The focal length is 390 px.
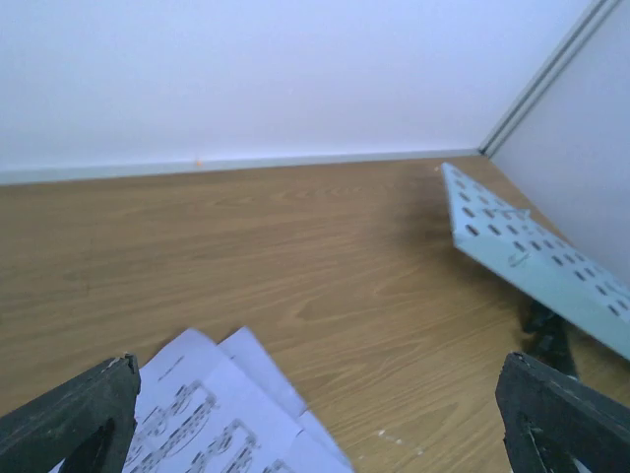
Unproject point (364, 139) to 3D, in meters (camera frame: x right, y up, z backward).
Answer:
(0.085, 0.168, -0.643)

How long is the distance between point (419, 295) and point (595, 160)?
477mm

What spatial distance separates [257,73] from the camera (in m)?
0.457

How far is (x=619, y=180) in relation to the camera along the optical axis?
66.0cm

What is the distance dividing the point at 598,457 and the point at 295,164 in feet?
1.756

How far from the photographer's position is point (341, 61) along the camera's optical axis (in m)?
0.498

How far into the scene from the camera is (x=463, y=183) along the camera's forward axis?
0.570m

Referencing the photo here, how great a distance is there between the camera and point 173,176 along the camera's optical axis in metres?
0.468

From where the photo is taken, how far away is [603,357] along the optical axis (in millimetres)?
515

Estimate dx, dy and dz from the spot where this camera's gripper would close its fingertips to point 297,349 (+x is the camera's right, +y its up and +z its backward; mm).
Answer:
(-16, -71, -280)

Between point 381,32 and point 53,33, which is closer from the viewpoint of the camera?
point 53,33

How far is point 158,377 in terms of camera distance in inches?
12.26

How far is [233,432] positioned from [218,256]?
0.178m

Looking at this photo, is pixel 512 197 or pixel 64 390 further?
pixel 512 197

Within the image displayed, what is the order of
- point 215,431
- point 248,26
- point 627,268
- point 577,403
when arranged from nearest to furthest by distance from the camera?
1. point 577,403
2. point 215,431
3. point 248,26
4. point 627,268

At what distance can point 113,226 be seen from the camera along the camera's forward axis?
1.298 feet

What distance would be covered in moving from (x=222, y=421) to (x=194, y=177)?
11.44 inches

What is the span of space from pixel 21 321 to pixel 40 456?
313 mm

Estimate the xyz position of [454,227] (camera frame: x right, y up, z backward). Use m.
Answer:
(0.155, 0.015, -0.424)

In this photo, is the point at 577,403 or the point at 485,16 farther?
the point at 485,16

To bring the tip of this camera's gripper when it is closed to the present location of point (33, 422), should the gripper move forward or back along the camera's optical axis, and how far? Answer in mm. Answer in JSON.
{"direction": "back", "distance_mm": 32}

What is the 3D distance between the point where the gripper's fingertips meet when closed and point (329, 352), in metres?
0.300

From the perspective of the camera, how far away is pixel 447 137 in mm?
753

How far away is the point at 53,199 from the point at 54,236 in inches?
1.94

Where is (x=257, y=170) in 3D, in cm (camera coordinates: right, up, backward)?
(-7.6, 9.5, -52.6)

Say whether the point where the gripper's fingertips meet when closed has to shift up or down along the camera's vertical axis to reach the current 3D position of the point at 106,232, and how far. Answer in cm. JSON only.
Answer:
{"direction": "up", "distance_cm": 4.3}

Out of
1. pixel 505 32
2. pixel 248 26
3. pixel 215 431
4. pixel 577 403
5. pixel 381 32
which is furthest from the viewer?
pixel 505 32
